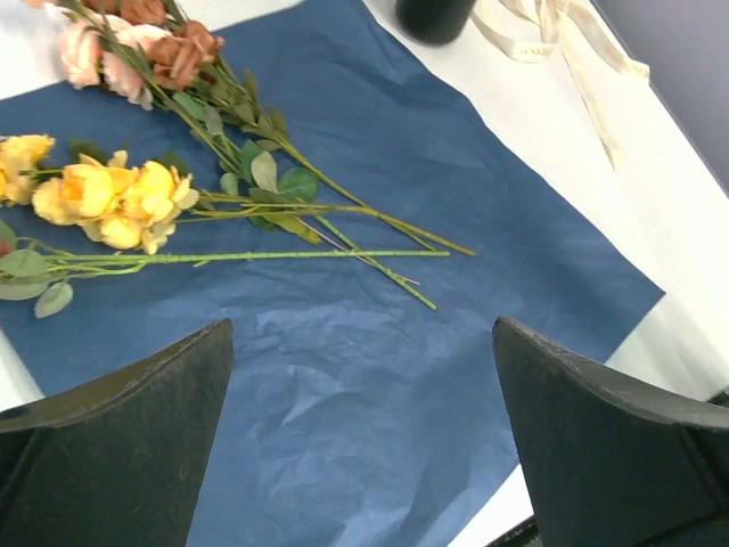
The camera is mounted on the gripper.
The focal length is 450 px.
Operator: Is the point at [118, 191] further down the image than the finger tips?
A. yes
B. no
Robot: B
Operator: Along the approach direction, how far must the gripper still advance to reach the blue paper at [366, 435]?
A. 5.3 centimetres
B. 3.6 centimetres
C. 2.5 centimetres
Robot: A
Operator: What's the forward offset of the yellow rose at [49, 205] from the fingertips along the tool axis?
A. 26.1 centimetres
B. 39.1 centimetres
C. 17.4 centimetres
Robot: C
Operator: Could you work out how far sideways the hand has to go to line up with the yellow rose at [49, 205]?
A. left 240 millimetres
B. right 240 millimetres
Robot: A
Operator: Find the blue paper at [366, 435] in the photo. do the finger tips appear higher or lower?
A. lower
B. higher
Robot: B
